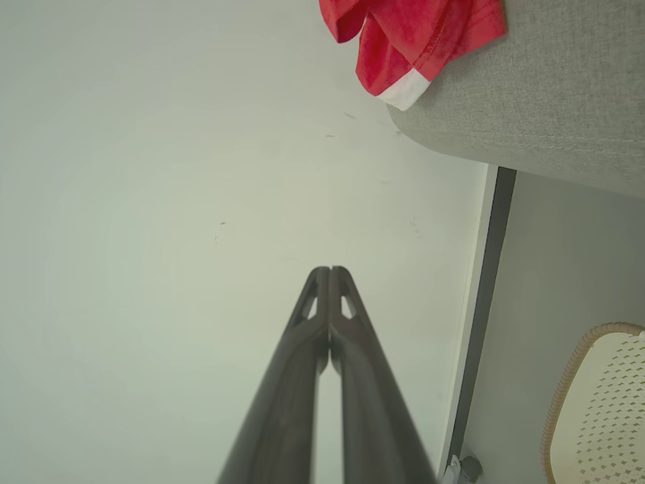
Query: Of point 595,370 and point 159,394, which one is farther from the camera?
Result: point 159,394
Query: Can you measure point 159,394 to point 595,370? I need it in inches. Number only.
Result: 34.1
Query: Range to point 96,333? I need it in inches. Number only.
Result: 28.0
Query: Point 615,30 is less than 9 inches from camera, true?
Result: yes
